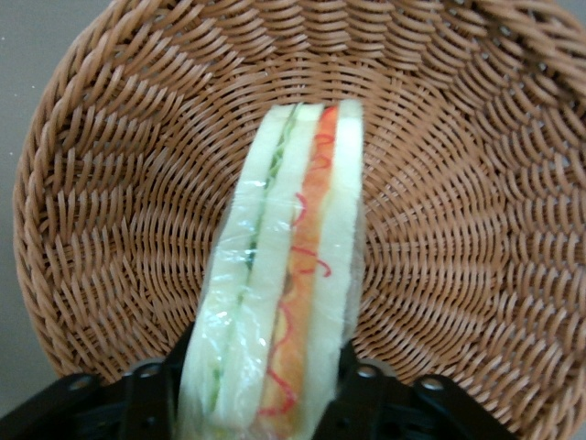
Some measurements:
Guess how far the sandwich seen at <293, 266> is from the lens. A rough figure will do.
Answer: Approximately 131 millimetres.
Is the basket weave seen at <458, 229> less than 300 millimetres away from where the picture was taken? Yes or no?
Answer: yes
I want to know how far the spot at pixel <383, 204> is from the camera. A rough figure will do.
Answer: Looks like 199 millimetres.
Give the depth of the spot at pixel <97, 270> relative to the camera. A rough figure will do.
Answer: Roughly 200 millimetres.
